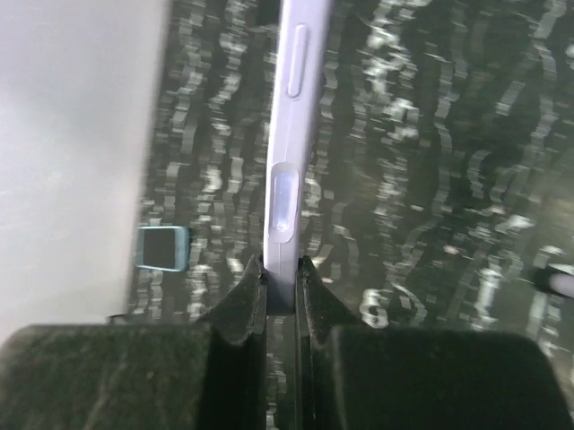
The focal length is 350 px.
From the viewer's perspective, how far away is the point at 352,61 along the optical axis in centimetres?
39.1

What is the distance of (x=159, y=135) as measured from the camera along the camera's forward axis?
0.676 m

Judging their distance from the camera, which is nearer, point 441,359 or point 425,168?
point 441,359

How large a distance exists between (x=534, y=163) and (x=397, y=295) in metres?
0.159

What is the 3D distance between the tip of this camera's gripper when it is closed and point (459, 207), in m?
0.219

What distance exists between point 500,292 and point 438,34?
240mm

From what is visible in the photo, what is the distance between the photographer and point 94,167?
2.231 ft

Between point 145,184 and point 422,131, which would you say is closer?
point 422,131

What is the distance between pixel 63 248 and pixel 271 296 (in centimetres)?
68.6

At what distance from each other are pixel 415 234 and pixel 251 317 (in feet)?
0.902

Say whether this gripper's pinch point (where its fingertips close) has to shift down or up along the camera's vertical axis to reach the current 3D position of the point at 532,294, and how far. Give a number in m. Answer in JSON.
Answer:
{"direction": "down", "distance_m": 0.038}

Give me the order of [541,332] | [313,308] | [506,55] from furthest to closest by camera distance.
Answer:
[506,55] → [541,332] → [313,308]

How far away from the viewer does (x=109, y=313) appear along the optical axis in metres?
0.750

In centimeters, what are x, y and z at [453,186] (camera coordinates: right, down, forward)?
(14.6, -2.8, 30.9)

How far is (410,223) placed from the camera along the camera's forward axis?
33.3 cm

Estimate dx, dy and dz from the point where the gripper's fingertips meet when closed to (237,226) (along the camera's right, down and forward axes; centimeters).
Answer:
(-7.0, -0.9, 35.1)

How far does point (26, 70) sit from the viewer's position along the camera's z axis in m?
0.582

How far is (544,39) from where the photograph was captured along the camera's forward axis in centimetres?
27.2

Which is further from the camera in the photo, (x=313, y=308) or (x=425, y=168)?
(x=425, y=168)

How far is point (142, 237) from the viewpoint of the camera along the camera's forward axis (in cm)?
66.5

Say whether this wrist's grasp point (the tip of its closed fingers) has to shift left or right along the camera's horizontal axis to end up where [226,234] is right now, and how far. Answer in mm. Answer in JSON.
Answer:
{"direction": "left", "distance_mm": 88}

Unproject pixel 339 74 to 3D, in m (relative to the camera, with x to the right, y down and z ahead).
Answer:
(0.059, -0.165, 0.401)

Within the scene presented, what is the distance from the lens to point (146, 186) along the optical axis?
0.694 m

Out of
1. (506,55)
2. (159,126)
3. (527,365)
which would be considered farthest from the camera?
(159,126)

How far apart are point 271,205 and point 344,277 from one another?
0.912ft

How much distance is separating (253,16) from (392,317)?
45.5cm

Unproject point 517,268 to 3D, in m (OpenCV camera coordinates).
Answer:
(0.180, 0.039, 0.272)
